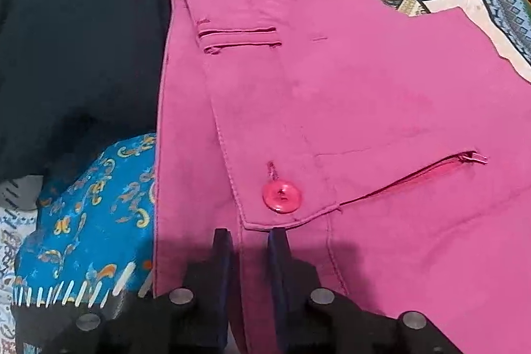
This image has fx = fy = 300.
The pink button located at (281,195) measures 0.015 metres across.
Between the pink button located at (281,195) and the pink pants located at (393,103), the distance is 0.093 metres.
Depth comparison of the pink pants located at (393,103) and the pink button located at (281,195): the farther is the pink pants.
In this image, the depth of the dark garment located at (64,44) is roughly 0.167 metres.
